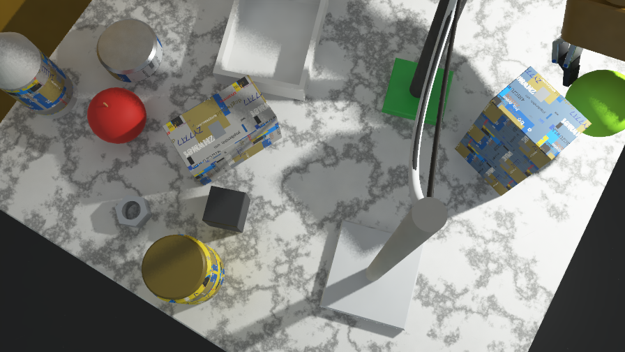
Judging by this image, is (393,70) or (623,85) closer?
(623,85)

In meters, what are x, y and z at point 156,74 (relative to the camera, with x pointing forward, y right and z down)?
(0.791, -0.223, -0.145)

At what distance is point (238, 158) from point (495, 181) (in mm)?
336

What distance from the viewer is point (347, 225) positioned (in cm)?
71.3

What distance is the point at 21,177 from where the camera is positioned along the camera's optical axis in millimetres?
759

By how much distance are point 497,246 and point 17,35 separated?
0.651m

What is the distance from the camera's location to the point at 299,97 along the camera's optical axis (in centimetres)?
76.5

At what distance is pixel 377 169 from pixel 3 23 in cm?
65.3

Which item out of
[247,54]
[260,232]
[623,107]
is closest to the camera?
[623,107]

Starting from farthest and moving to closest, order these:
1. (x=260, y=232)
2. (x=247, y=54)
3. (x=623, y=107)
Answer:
(x=247, y=54), (x=260, y=232), (x=623, y=107)

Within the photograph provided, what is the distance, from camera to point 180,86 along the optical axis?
78.5 centimetres

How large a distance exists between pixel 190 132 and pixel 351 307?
0.967 ft

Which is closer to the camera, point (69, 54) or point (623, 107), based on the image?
point (623, 107)

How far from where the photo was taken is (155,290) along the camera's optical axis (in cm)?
60.9

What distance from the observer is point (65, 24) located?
103.1cm

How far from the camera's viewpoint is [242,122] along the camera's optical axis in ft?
2.238

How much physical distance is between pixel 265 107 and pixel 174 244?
0.198m

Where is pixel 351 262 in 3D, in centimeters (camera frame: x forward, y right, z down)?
(70.1, 4.9, 11.0)

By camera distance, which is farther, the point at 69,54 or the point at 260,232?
the point at 69,54

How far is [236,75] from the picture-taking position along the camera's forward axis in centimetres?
75.0

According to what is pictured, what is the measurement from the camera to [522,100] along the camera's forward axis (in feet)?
1.908

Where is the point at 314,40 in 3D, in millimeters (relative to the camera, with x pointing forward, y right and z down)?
(759, 3, -185)

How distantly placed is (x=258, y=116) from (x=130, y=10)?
0.975 ft
